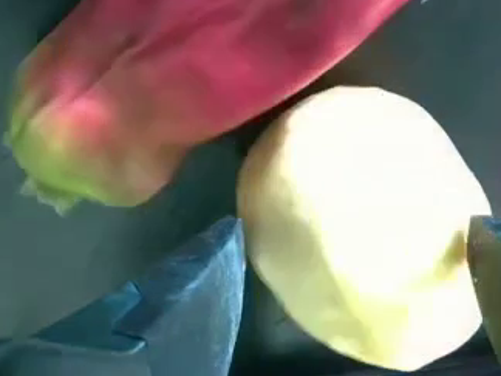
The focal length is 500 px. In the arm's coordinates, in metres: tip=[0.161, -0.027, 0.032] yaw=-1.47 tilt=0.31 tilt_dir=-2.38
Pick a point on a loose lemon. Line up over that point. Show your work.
Loose lemon: at (359, 243)
Spot straight below the gripper: (365, 237)
Gap right in the image ≈ -0.002 m
Gap up in the image ≈ 0.001 m
Image right, in the arm's axes = (cos(yaw), sin(yaw)) = (cos(-1.47), sin(-1.47)) = (0.101, -0.995)
Image up, in the arm's axes = (-sin(yaw), cos(yaw)) = (0.995, 0.101)
Move = gap right × image right + gap up × image up = -0.002 × (0.101, -0.995) + 0.001 × (0.995, 0.101) = (0.001, 0.002) m
New position = tip + move = (0.161, -0.027) + (0.001, 0.002) = (0.162, -0.025) m
Distance to move = √(0.001² + 0.002²) = 0.002 m
Already lined up (within 0.02 m)? 0.002 < 0.02, so yes
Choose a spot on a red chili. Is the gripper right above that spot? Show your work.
Red chili: at (265, 2)
Spot straight below the gripper: (365, 237)
Gap right in the image ≈ -0.018 m
Gap up in the image ≈ 0.050 m
Image right, in the arm's axes = (cos(yaw), sin(yaw)) = (cos(-1.47), sin(-1.47)) = (0.101, -0.995)
Image up, in the arm's axes = (-sin(yaw), cos(yaw)) = (0.995, 0.101)
Move = gap right × image right + gap up × image up = -0.018 × (0.101, -0.995) + 0.050 × (0.995, 0.101) = (0.048, 0.023) m
New position = tip + move = (0.161, -0.027) + (0.048, 0.023) = (0.209, -0.004) m
Distance to move = √(0.048² + 0.023²) = 0.053 m
Lined up (within 0.02 m)? 0.053 ≥ 0.02, so no
